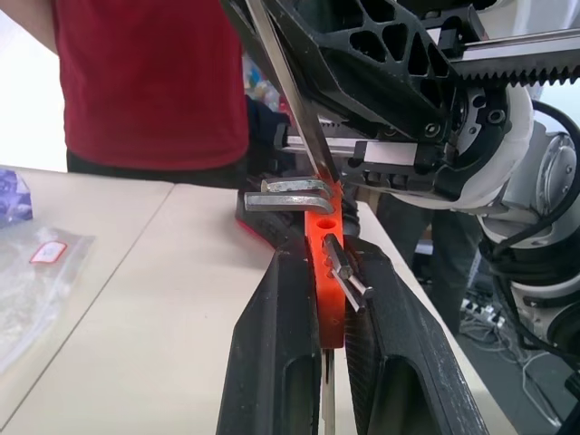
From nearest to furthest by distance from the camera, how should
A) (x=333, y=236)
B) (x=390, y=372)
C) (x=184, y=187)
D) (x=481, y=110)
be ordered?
(x=390, y=372)
(x=333, y=236)
(x=481, y=110)
(x=184, y=187)

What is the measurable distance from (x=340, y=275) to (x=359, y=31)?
51 mm

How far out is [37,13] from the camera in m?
0.639

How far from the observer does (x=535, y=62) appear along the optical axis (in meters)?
0.097

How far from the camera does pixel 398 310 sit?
0.214ft

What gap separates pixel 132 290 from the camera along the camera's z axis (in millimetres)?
378

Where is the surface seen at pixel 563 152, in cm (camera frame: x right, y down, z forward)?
(15.3, -3.8, 19.8)

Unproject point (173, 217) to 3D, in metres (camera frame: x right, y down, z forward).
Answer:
(-0.179, -0.005, 0.551)

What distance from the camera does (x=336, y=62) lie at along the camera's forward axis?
0.076 m

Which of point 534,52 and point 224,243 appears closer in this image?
point 534,52

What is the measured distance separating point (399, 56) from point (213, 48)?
2.148 feet

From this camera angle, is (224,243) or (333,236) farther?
(224,243)

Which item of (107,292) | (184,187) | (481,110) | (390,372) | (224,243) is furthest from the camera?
(184,187)

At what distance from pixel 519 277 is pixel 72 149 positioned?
2.597ft

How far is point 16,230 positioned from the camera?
1.442 ft

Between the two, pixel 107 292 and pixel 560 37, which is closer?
pixel 560 37

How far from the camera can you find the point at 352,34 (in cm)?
7.4

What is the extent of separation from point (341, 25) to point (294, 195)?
38 millimetres

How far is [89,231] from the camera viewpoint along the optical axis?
471 mm

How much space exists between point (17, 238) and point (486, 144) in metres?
0.496

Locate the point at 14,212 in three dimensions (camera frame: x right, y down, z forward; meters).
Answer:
(-0.350, -0.010, 0.448)

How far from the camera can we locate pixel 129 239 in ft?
1.535

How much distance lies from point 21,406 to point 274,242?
0.300 m
